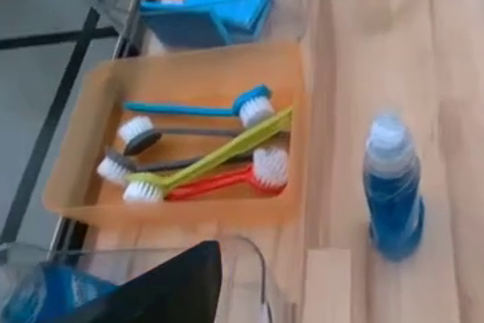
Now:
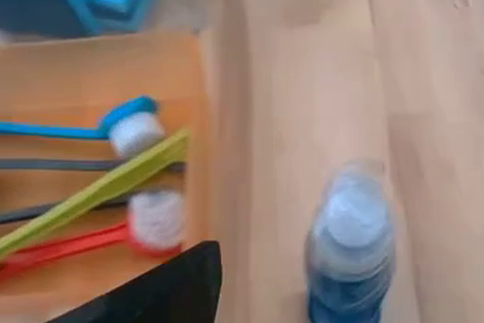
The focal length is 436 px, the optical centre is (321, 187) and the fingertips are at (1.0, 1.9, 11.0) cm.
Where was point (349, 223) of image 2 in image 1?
[381, 139]
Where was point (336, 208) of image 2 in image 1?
[375, 131]
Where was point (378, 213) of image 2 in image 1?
[398, 131]
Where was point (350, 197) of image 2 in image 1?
[382, 122]
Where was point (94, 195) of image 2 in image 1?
[227, 151]
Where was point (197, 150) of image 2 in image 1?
[297, 122]
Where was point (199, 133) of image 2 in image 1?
[298, 110]
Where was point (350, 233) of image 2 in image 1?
[381, 146]
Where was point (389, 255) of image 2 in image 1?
[415, 172]
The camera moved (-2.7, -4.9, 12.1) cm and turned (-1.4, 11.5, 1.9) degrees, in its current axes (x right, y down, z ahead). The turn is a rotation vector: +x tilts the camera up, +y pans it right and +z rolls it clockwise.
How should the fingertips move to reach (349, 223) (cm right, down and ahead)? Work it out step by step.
Match in image 1: (381, 139)
Lens distortion: small
Corrected for the turn = (381, 139) rotated by (1.4, -11.5, -1.9) degrees = (291, 128)
Disparity in y = 128 − 223 = -95 px
Pixels from centre = 128 − 187 = -59 px
Depth = (focal length × move down − pixels from centre × move ahead) ÷ disparity = (436 × (-4.9) − (-59) × 12.1) ÷ (-95) = (-2136.4 − (-713.9)) ÷ (-95) = -1422.5 ÷ (-95) = 15.0 cm
Right of the camera = (x − centre x) × depth ÷ focal length = (349 − 321) × 15.0 ÷ 436 = 1.0 cm
Down from the camera = (y − centre y) × depth ÷ focal length = (223 − 187) × 15.0 ÷ 436 = 1.2 cm
From the fingertips = (right, down, depth) − fingertips = (1.0, 1.2, 15.0) − (1.0, 1.9, 11.0) = (0.0, -0.7, 4.0) cm
Would closing now pinch that exact spot? no
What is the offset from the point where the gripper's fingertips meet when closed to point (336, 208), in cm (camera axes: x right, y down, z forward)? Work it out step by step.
Match in image 1: (375, 131)
Lens distortion: small
Corrected for the turn = (375, 131) rotated by (1.4, -11.5, -1.9) degrees = (285, 120)
Disparity in y = 120 − 208 = -88 px
Pixels from centre = 120 − 187 = -67 px
Depth = (focal length × move down − pixels from centre × move ahead) ÷ disparity = (436 × (-4.9) − (-67) × 12.1) ÷ (-88) = (-2136.4 − (-810.7)) ÷ (-88) = -1325.7 ÷ (-88) = 15.1 cm
Right of the camera = (x − centre x) × depth ÷ focal length = (336 − 321) × 15.1 ÷ 436 = 0.5 cm
Down from the camera = (y − centre y) × depth ÷ focal length = (208 − 187) × 15.1 ÷ 436 = 0.7 cm
From the fingertips = (right, down, depth) − fingertips = (0.5, 0.7, 15.1) − (1.0, 1.9, 11.0) = (-0.5, -1.2, 4.1) cm
Would closing now pinch that exact spot? no
